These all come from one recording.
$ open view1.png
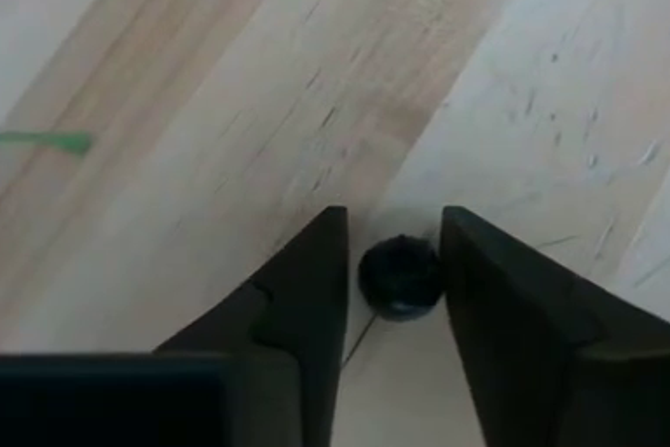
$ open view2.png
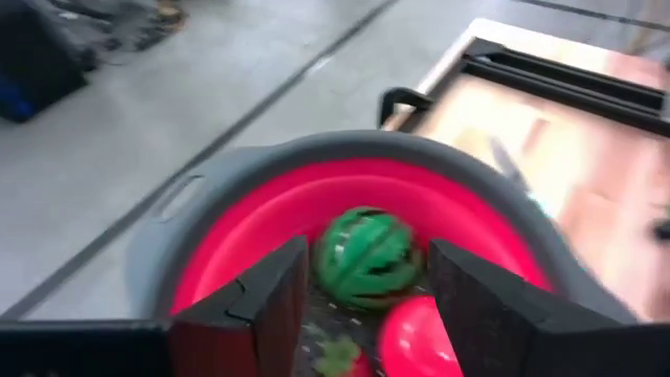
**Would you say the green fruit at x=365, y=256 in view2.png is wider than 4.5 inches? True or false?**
False

